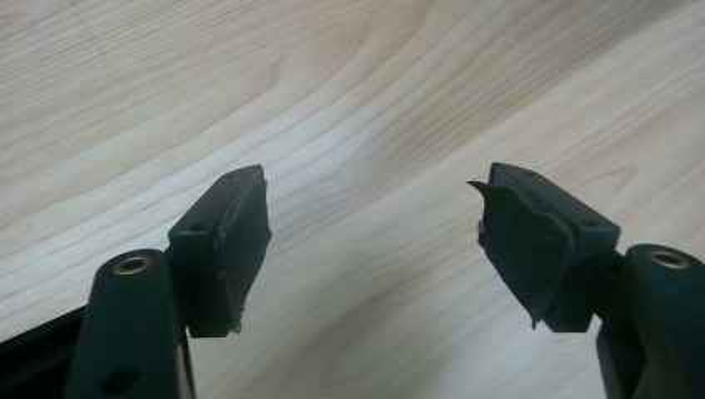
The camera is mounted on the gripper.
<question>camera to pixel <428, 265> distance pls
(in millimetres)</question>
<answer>Estimated at 137 millimetres.</answer>
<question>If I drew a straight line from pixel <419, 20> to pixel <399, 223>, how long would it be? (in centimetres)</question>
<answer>Somewhere around 11.0 centimetres.</answer>
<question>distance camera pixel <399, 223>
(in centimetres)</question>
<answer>About 14.3 centimetres.</answer>
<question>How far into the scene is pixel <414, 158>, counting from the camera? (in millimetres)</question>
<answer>I'd estimate 154 millimetres.</answer>
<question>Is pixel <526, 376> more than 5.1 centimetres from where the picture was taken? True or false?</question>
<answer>true</answer>
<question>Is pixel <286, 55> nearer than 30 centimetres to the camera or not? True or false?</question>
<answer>true</answer>
